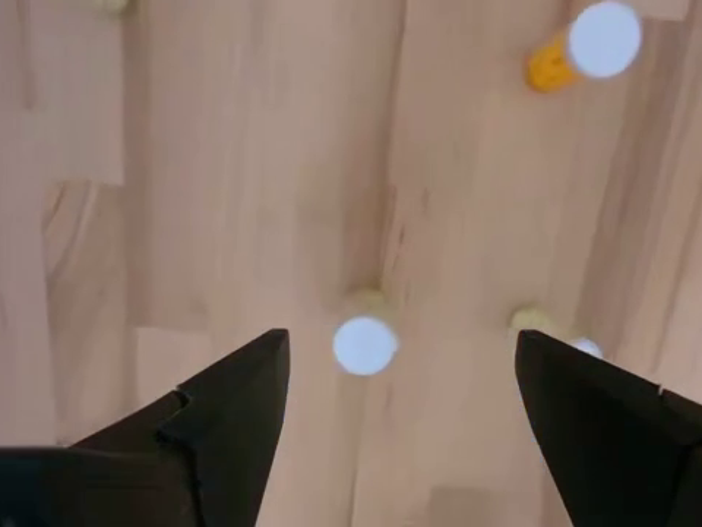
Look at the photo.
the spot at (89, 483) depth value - 4.1 centimetres
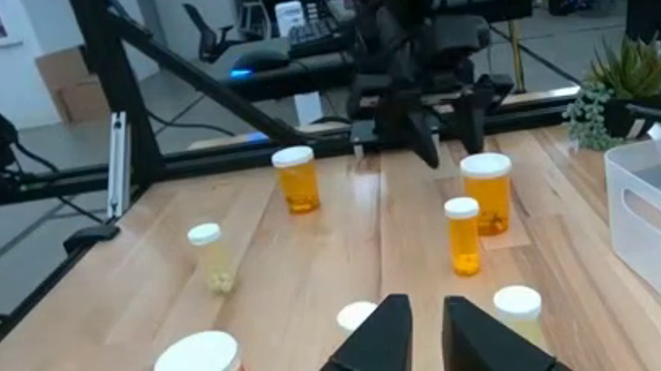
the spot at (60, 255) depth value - 62.2 centimetres
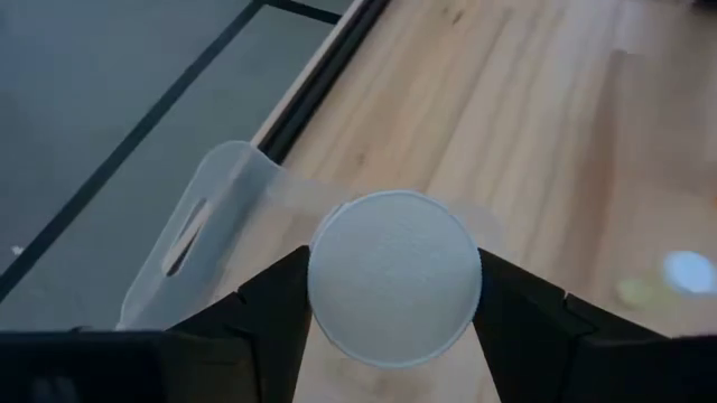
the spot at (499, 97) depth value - 35.8 centimetres
